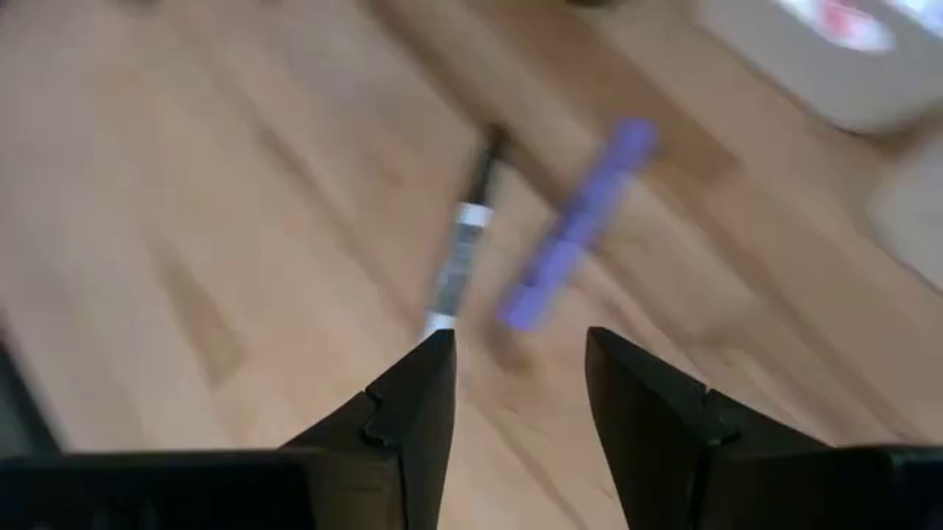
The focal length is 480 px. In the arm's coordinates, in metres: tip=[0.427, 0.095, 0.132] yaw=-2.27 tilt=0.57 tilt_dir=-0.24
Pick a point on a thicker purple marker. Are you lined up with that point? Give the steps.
Thicker purple marker: pixel (629, 147)
Spot straight below the gripper: (576, 342)
Error right in the picture ≈ 0.030 m
Error up in the picture ≈ 0.095 m
Picture right, in the arm's axes = (cos(yaw), sin(yaw)) = (cos(-2.27), sin(-2.27)) = (-0.644, -0.765)
Picture up, in the arm's axes = (-sin(yaw), cos(yaw)) = (0.765, -0.644)
Move = error right × picture right + error up × picture up = 0.030 × (-0.644, -0.765) + 0.095 × (0.765, -0.644) = (0.053, -0.084) m
New position = tip + move = (0.427, 0.095) + (0.053, -0.084) = (0.480, 0.011) m
Distance to move = √(0.053² + (-0.084)²) = 0.099 m
Lined up (within 0.02 m)? 0.099 ≥ 0.02, so no
